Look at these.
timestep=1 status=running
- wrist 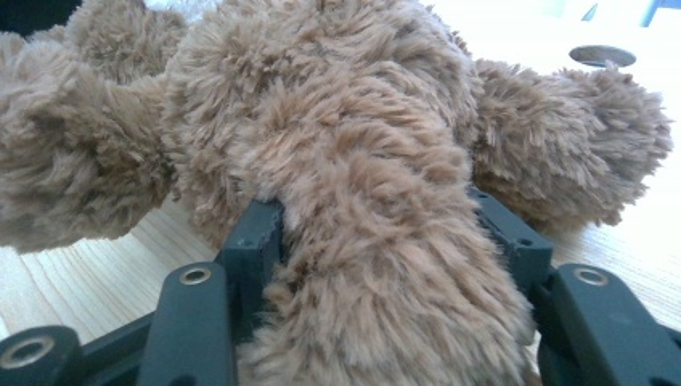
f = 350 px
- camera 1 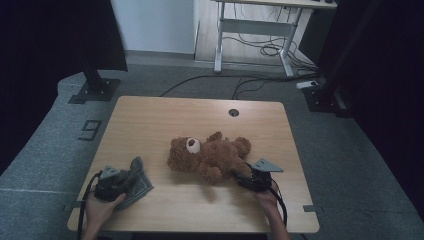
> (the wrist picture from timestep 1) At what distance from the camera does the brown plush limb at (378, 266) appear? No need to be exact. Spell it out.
Seventy-four millimetres.
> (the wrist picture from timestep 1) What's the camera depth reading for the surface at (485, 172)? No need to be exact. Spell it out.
One hundred sixty-three millimetres.
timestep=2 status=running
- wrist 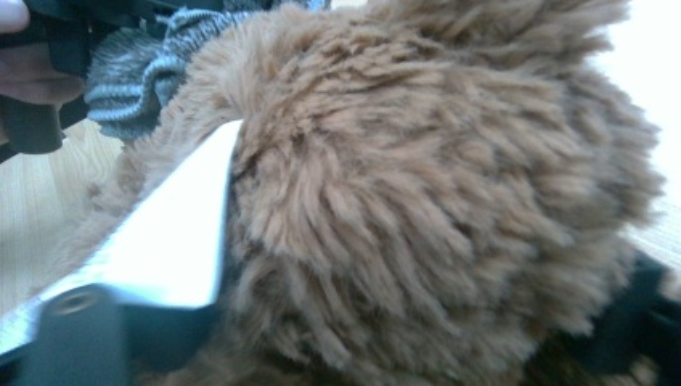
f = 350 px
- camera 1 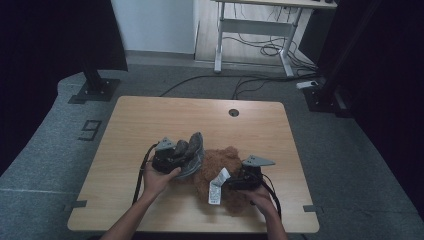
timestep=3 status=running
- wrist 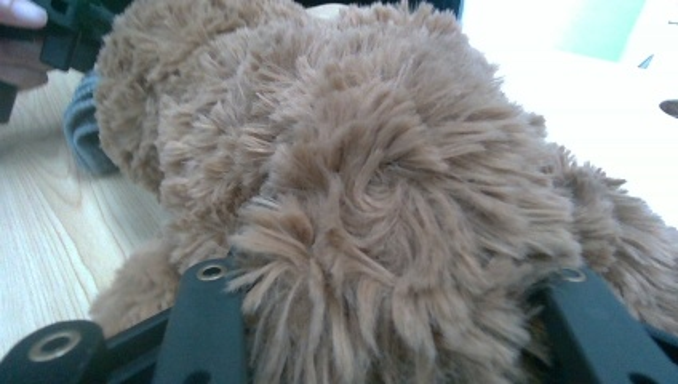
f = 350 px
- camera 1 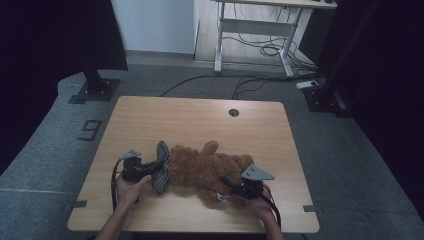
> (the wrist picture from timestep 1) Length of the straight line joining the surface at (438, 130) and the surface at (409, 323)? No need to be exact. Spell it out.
Forty-seven millimetres.
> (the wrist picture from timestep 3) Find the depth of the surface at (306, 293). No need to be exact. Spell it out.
Sixty-seven millimetres.
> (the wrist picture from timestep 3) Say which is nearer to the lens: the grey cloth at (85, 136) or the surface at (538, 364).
The surface at (538, 364).
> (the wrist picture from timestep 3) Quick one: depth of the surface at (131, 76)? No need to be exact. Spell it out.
One hundred fifty-seven millimetres.
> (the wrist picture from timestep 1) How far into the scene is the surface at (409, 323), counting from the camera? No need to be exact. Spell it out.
Sixty-eight millimetres.
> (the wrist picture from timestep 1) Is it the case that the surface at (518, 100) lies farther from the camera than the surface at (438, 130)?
Yes.
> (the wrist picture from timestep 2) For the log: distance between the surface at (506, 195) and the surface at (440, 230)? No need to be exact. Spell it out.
Fifteen millimetres.
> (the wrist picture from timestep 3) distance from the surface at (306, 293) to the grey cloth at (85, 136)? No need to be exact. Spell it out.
Two hundred thirty-six millimetres.
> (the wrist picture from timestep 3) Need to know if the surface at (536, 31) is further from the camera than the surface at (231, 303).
Yes.
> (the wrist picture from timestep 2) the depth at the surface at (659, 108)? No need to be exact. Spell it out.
Two hundred thirteen millimetres.
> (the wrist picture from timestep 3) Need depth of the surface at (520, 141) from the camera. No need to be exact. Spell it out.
Eighty millimetres.
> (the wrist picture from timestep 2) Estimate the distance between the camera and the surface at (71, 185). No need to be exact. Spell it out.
Three hundred twenty-nine millimetres.
